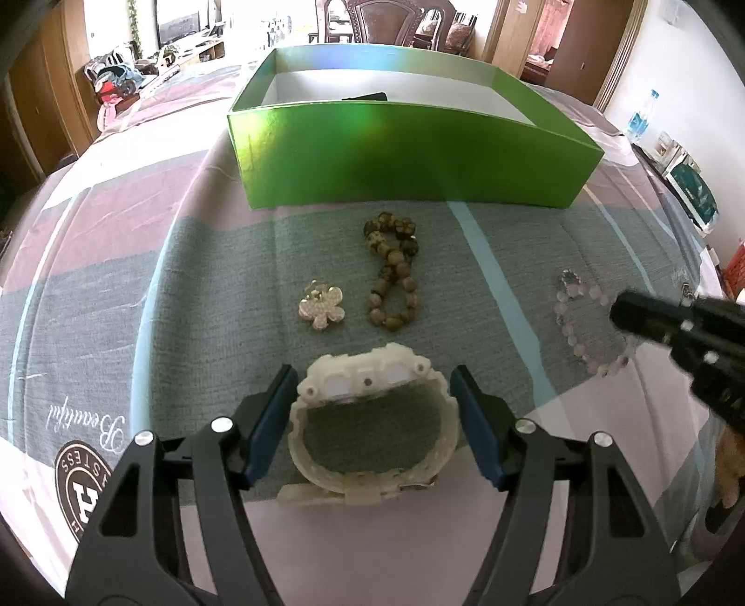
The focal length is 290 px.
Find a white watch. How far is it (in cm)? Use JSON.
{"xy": [367, 424], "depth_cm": 11.8}
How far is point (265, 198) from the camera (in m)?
0.168
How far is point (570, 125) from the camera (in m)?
0.182
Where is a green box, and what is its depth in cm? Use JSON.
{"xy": [410, 154], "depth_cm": 15.7}
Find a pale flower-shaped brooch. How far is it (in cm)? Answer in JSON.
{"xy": [321, 307], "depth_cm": 13.2}
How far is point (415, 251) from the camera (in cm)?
16.5
